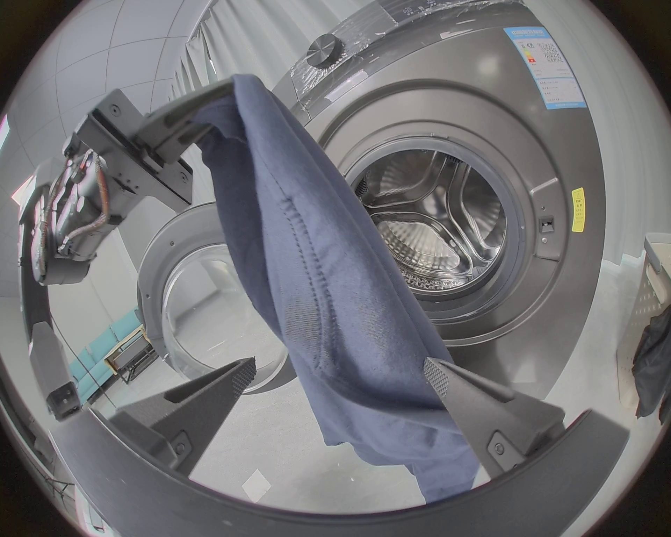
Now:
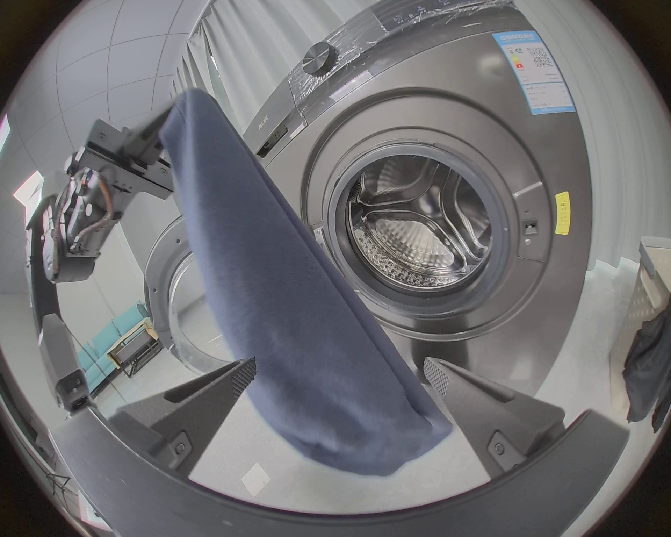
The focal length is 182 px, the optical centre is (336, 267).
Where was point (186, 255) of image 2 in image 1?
[181, 257]
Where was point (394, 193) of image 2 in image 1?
[397, 194]
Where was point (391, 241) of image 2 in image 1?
[394, 244]
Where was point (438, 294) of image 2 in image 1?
[448, 297]
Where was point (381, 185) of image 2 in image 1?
[383, 186]
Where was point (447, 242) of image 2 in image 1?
[452, 244]
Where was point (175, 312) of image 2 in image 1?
[171, 318]
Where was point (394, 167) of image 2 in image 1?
[396, 169]
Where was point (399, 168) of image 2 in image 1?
[401, 169]
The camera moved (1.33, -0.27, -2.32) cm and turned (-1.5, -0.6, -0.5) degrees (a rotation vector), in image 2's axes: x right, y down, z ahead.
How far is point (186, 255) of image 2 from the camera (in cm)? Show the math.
Match in image 1: (181, 257)
Lens distortion: too large to triangulate
Depth by eye ≈ 30.8 cm
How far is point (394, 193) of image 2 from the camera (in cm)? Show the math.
Match in image 1: (397, 194)
Lens distortion: small
With the camera's turn undone = (397, 194) rotated by (1.5, 0.6, 0.5) degrees = (400, 189)
Disparity in x = 400 - 394 = 6 px, too small to triangulate
Depth by eye ≈ 53.6 cm
